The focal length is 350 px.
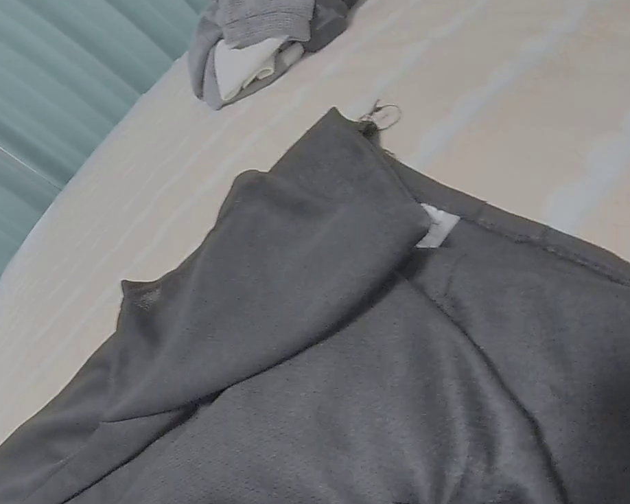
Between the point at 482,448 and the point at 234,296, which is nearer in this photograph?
the point at 482,448

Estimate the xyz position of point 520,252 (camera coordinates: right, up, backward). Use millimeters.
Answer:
(68, 2, -118)

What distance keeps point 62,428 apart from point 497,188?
0.925 ft

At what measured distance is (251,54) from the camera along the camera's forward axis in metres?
0.34

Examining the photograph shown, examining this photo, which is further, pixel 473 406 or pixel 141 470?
pixel 141 470

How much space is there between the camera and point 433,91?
0.20 meters

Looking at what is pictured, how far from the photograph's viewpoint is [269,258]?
0.525 ft

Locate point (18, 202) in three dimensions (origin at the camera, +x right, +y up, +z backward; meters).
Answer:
(-1.395, 0.323, -1.371)

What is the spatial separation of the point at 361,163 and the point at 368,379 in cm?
10.9

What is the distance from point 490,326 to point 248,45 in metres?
0.35

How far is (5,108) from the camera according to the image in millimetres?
1155

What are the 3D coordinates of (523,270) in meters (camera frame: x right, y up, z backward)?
(0.065, -0.003, -0.109)

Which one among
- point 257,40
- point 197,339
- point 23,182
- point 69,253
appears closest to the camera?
point 197,339

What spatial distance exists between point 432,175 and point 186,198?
0.703 feet

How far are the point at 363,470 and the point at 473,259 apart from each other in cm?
7.7

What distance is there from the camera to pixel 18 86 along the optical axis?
114.1cm

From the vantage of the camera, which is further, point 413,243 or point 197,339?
point 197,339

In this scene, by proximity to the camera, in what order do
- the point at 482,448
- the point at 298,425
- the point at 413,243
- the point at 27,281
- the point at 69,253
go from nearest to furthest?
the point at 482,448 → the point at 298,425 → the point at 413,243 → the point at 69,253 → the point at 27,281

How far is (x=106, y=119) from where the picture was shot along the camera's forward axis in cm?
139.4

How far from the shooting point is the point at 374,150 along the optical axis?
0.18 metres

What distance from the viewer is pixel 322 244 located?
148 mm

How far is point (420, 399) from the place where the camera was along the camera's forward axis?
9.6 centimetres

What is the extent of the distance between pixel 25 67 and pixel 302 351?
5.666 feet
